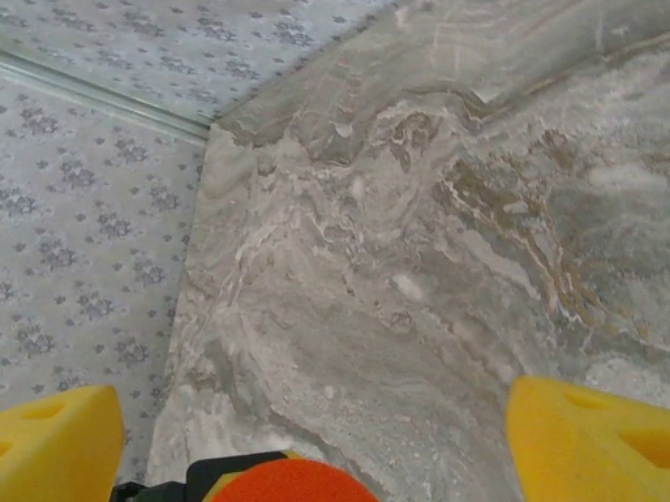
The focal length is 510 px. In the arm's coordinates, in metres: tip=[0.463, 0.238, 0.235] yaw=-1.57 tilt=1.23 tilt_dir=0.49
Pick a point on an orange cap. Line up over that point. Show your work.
Orange cap: at (296, 492)
Going straight down, the gripper lands: right of the picture
Offset right in the picture ≈ -0.033 m
Offset up in the picture ≈ -0.013 m
Picture right, in the arm's axes = (cos(yaw), sin(yaw)) = (cos(-1.57), sin(-1.57)) = (0.001, -1.000)
Picture up, in the arm's axes = (-sin(yaw), cos(yaw)) = (1.000, 0.001)
Move = offset right · picture right + offset up · picture up = -0.033 · (0.001, -1.000) + (-0.013) · (1.000, 0.001) = (-0.013, 0.033) m
New position = tip + move = (0.463, 0.238) + (-0.013, 0.033) = (0.450, 0.271) m
Distance to move = √((-0.013)² + 0.033²) = 0.035 m
Already lined up (within 0.02 m)? 0.035 ≥ 0.02, so no
